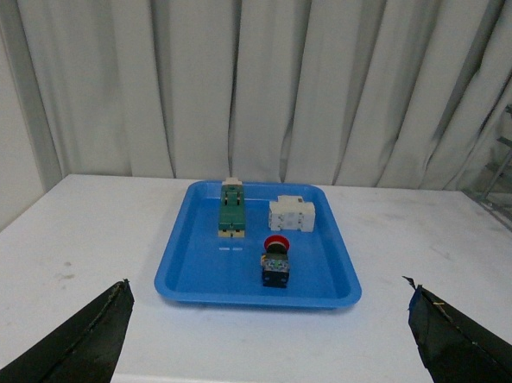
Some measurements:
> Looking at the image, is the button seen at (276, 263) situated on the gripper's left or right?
right
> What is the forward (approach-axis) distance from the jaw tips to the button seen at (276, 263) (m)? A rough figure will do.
0.29 m
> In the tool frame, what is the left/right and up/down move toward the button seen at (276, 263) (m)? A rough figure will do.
0.05 m to the right, 0.22 m down
